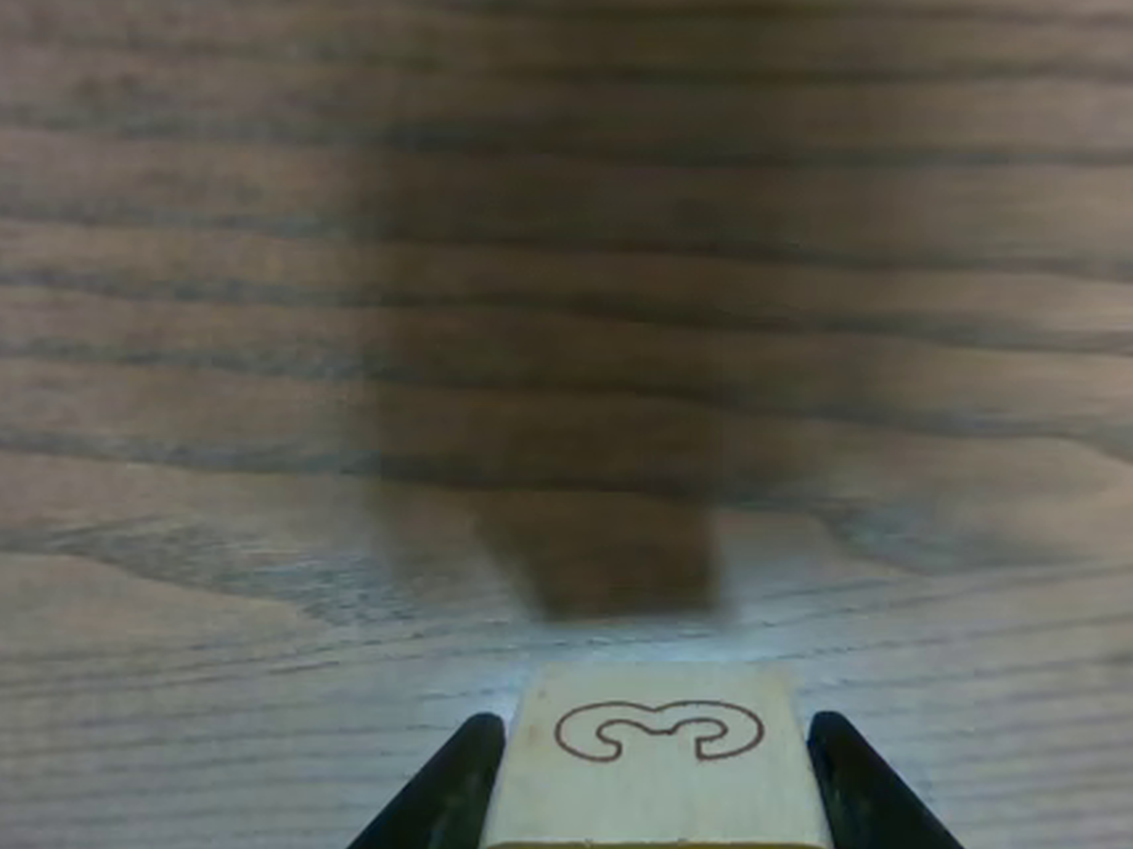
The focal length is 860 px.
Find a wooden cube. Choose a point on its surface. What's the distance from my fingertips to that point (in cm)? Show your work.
Where the fingertips would meet: at (633, 765), depth ≈ 9.5 cm
Wooden cube: at (655, 831), depth ≈ 7.2 cm
Forward = object depth - fingertip depth = 7.2 - 9.5 = -2.3 cm
Right of the fingertips ≈ 0.2 cm
Down from the fingertips ≈ -0.2 cm
Straight-line distance = sqrt(forward^2 + right^2 + down^2) = sqrt((-2.3)^2 + 0.2^2 + (-0.2)^2) = 2.3 cm
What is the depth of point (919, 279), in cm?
12.8
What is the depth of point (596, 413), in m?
0.128
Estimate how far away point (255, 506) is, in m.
0.126
